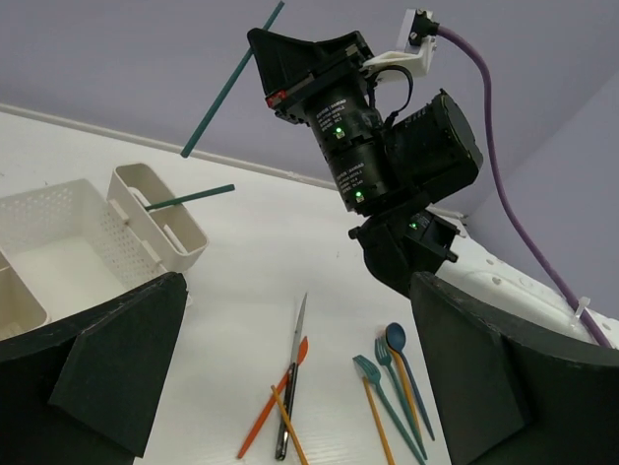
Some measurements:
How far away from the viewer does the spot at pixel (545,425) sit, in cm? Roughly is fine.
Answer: 6 cm.
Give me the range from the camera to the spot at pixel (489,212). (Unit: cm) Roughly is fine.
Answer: 103 cm.
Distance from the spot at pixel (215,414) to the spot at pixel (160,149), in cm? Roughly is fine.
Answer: 46 cm.
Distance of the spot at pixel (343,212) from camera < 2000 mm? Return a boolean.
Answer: True
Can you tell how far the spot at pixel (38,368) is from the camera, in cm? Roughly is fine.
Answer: 7 cm.
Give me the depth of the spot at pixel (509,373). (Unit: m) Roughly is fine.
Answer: 0.07 m.
